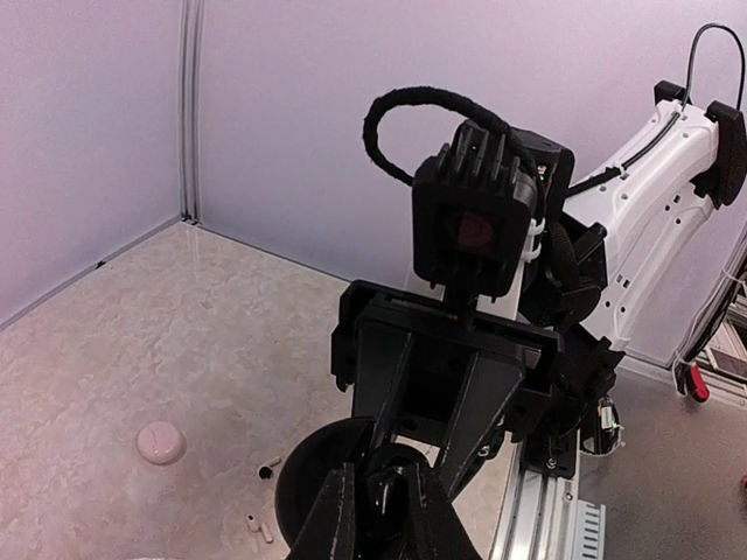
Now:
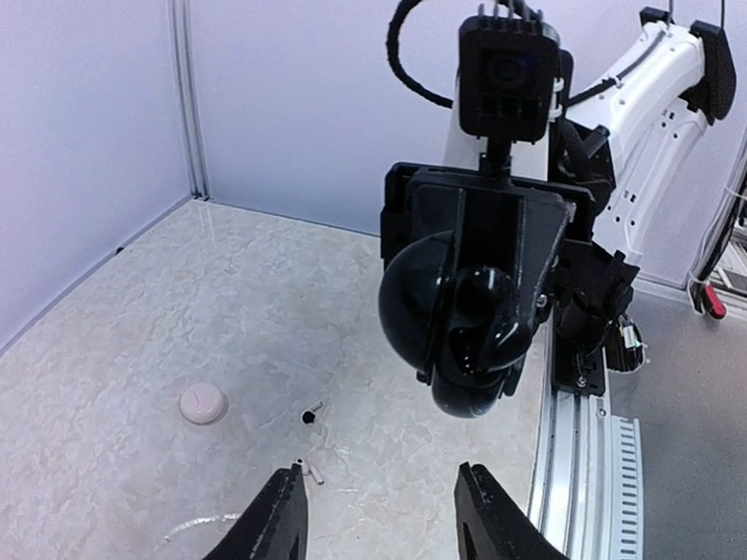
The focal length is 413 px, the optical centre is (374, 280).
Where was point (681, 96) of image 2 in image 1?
[689, 181]
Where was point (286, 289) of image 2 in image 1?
[260, 333]
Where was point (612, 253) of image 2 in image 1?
[598, 339]
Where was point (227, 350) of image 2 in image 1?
[192, 389]
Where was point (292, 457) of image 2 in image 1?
[243, 512]
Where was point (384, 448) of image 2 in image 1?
hidden
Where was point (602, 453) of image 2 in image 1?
[564, 538]
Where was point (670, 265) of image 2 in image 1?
[658, 344]
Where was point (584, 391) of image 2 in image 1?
[552, 472]
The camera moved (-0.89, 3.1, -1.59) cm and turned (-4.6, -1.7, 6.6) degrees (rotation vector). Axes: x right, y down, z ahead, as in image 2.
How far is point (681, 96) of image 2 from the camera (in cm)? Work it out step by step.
In image 1: (689, 181)
Lens distortion: too large to triangulate
Estimated depth ≈ 30.9 cm
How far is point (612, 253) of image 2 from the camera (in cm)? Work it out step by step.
In image 1: (598, 339)
Lens distortion: too large to triangulate
Estimated depth ≈ 40.1 cm
